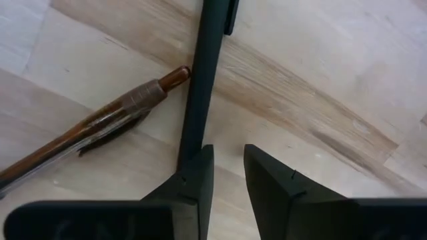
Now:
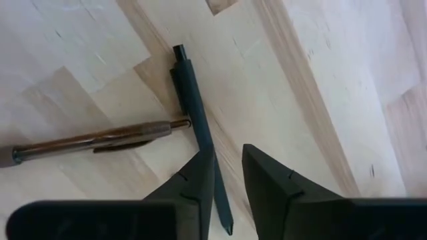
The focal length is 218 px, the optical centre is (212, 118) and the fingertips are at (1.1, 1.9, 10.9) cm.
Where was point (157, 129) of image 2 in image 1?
[144, 97]
